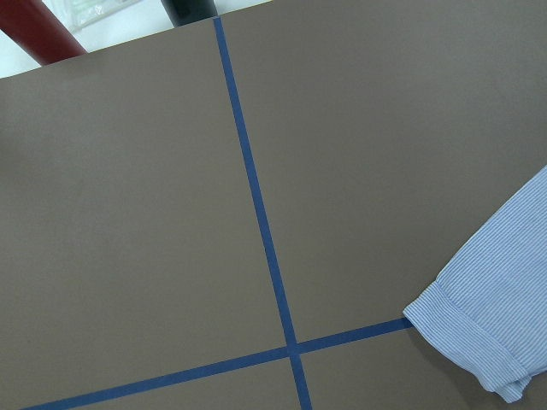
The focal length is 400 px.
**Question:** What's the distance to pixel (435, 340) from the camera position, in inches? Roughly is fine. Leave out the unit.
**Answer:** 14

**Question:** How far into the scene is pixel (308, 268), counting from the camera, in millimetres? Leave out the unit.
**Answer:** 399

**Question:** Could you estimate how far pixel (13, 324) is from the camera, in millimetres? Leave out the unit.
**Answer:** 420

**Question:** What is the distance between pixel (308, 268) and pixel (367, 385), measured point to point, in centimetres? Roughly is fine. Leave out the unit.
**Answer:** 12

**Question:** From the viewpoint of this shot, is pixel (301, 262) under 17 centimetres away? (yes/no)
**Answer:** No.

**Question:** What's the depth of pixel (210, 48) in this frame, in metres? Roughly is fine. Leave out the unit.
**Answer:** 0.48

